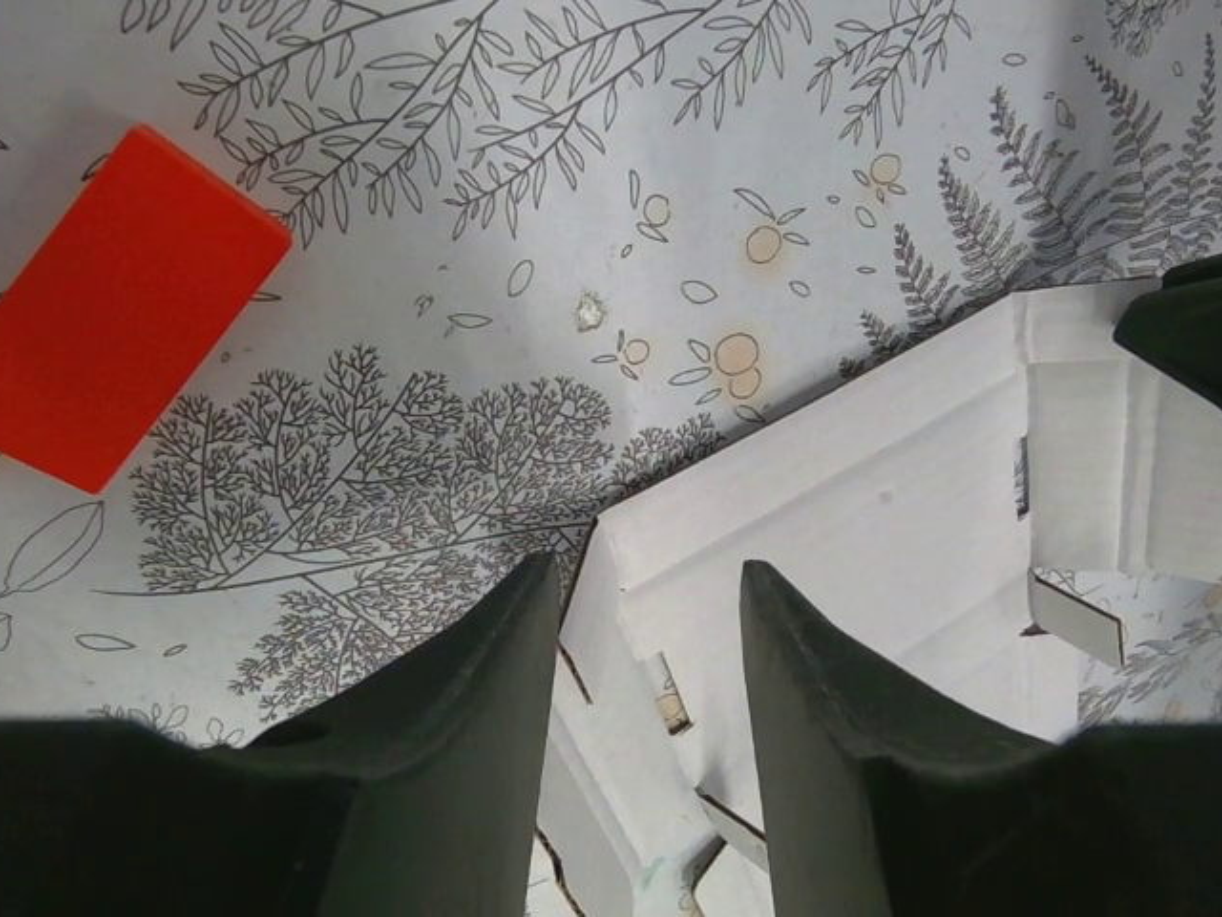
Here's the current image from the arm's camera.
Give me the depth of the red block at (x=123, y=300). No need to be exact. Reply in plain English. The range from the camera to the red block at (x=123, y=300) is 12 cm.
Figure out the length of the red block at (x=123, y=300). No need to be exact. Reply in plain English. Along its longest axis, the red block at (x=123, y=300) measures 5 cm.
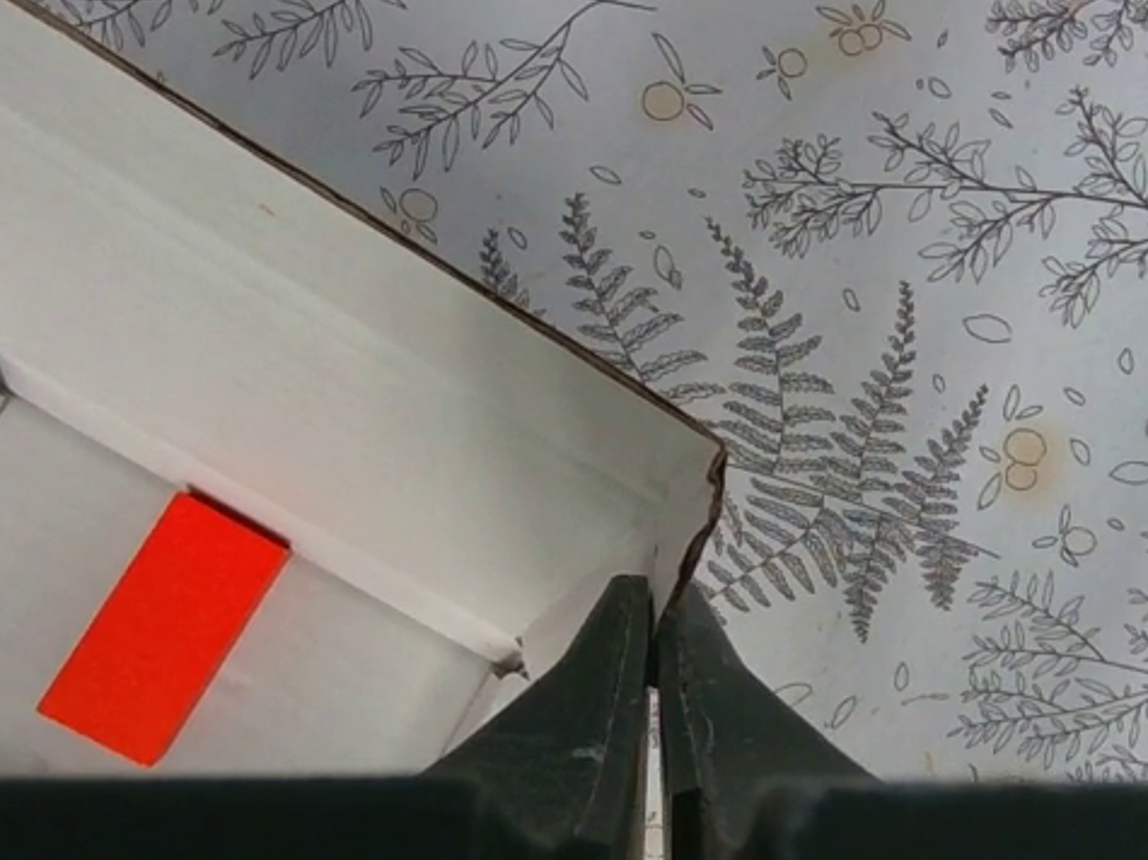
Give me the depth of the paper box at (x=225, y=344). No need to be exact. Reply in plain English. The range from the camera to the paper box at (x=225, y=344) is 16 cm.
Figure out the length of the small red block at (x=177, y=609). No need to be exact. Reply in plain English. Along its longest axis, the small red block at (x=177, y=609) measures 5 cm.
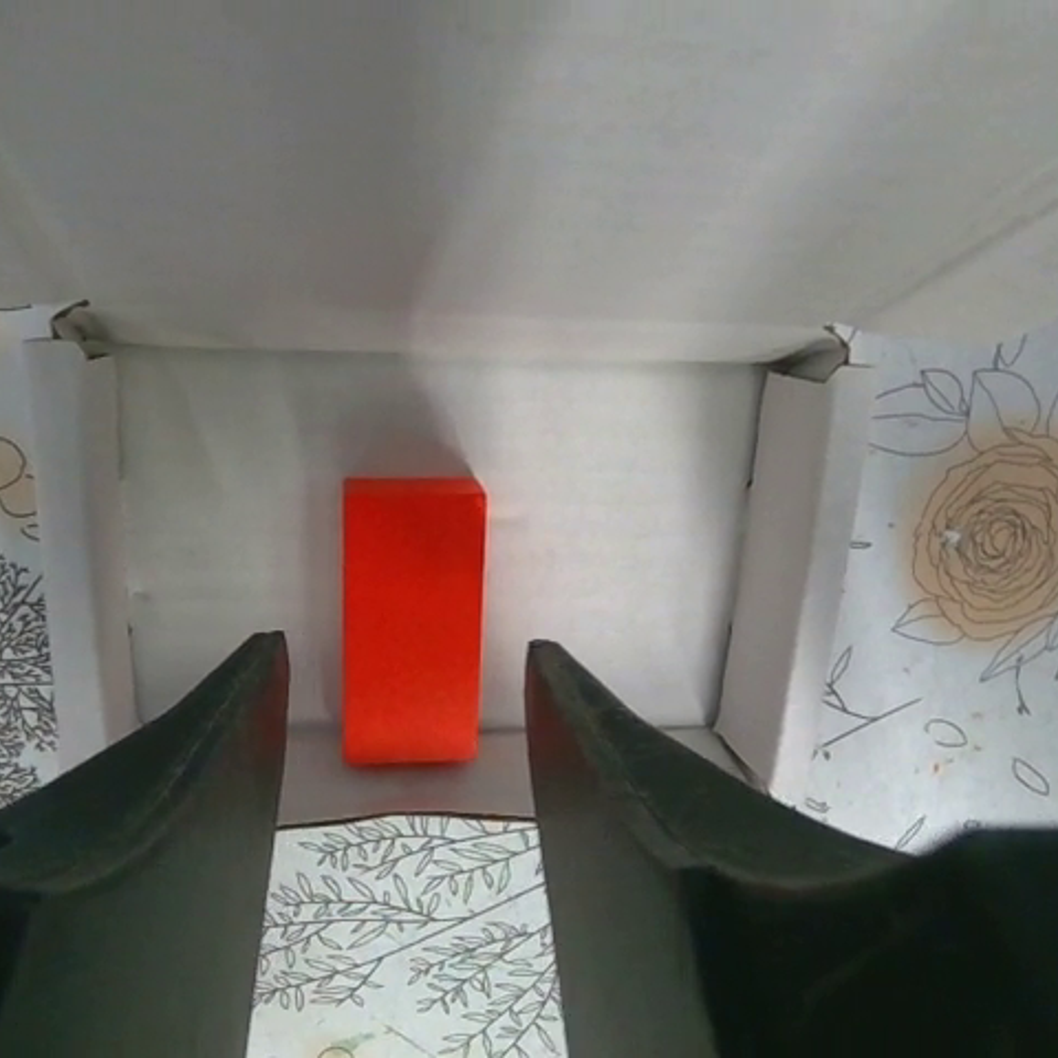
Give me the depth of the red block at (x=411, y=516). No need to be exact. Reply in plain English. The range from the camera to the red block at (x=411, y=516) is 16 cm.
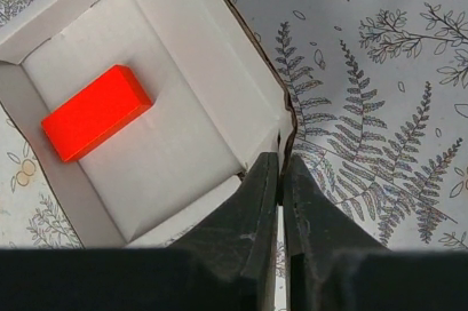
Give me the depth of the box at (x=65, y=41). No need to be exact. Reply in plain English. The range from the camera to the box at (x=65, y=41) is 26 cm.
